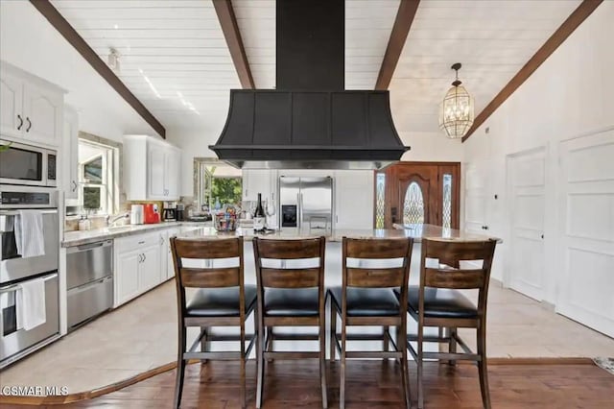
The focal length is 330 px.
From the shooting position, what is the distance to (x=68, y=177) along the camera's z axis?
3506mm

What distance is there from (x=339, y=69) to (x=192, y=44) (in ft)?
7.01

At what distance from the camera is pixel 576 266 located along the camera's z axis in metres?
3.63

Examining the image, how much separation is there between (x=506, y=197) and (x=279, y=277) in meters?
4.33

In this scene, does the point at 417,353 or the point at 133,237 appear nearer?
the point at 417,353

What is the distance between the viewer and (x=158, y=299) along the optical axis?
423cm

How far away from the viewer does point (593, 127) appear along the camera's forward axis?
11.1 ft

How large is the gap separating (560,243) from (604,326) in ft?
3.13

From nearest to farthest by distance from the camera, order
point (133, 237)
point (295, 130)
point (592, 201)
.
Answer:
point (295, 130) < point (592, 201) < point (133, 237)

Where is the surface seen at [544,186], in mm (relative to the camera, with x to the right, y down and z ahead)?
(2977, -223, 4125)

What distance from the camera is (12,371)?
2496 mm

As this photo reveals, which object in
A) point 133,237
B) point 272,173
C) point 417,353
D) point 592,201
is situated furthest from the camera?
point 272,173

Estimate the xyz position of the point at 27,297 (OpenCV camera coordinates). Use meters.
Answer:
(-2.20, 0.73, 2.59)

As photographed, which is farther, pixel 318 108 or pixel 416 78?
pixel 416 78

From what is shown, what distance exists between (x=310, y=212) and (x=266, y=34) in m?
2.90

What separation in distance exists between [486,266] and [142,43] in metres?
4.26

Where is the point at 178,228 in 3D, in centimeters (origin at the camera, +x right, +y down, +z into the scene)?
(-208, 40, 536)

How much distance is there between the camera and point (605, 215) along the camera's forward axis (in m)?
3.28

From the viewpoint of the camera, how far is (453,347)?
2439 millimetres

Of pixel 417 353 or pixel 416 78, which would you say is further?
pixel 416 78

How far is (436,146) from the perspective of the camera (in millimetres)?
6133

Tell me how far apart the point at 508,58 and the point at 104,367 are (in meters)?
5.53

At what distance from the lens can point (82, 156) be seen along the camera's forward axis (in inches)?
173
